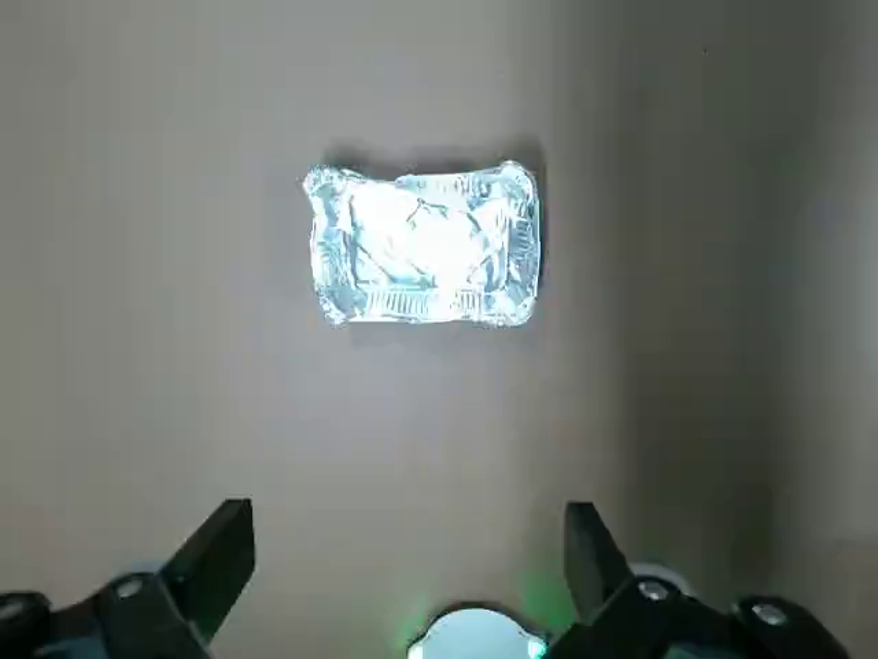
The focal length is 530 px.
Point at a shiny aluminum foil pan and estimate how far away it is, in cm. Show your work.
Position in the image: (436, 247)
Edge pixels: (312, 249), (538, 242)
Apparent size = sqrt((538 - 312)^2 + (249 - 242)^2) = 226 px
Physical size: about 23.0 cm
Depth = focal length * physical size / apparent size = 530 * 23.0 / 226 = 53.9 cm
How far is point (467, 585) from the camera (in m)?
0.683
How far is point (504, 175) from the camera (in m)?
0.509
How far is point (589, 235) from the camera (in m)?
0.549
